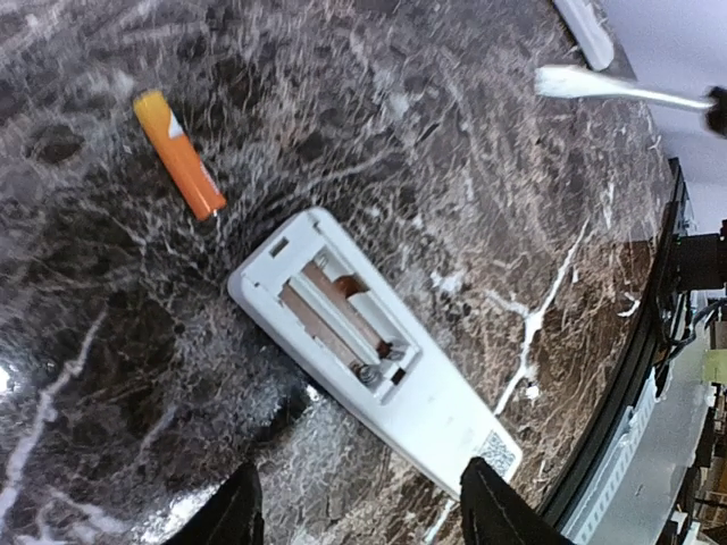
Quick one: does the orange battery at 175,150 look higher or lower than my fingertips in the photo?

higher

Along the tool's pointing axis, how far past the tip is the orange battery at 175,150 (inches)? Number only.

1.8

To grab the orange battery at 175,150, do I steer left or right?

left

